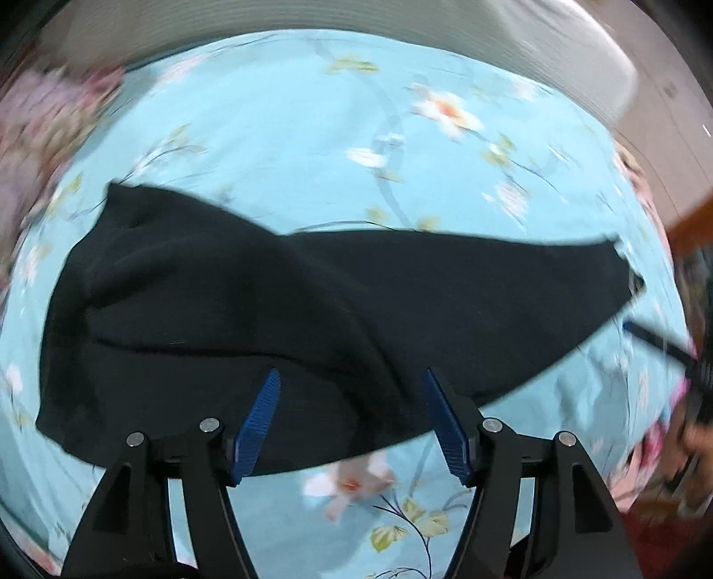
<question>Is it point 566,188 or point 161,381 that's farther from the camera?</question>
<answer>Point 566,188</answer>
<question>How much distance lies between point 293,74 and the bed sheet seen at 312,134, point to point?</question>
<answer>~0.138 m</answer>
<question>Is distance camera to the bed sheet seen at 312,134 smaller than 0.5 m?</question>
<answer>Yep</answer>
